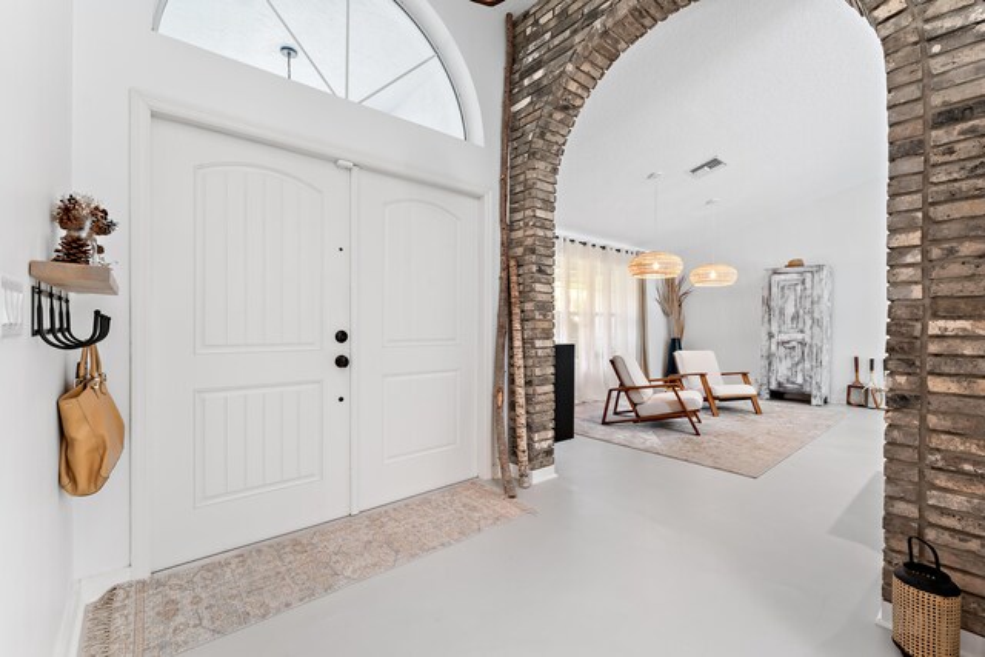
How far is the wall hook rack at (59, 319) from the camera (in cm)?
134.5
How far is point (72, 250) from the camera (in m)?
1.362
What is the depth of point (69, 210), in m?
1.356
